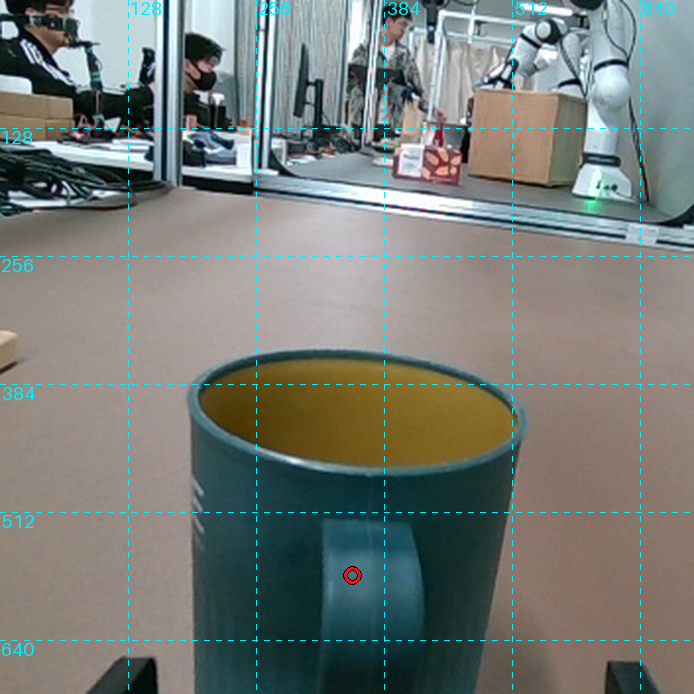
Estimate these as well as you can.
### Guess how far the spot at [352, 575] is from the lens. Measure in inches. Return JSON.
{"value_in": 5.4}

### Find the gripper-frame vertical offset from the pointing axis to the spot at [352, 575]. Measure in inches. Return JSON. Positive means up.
{"up_in": 1.2}

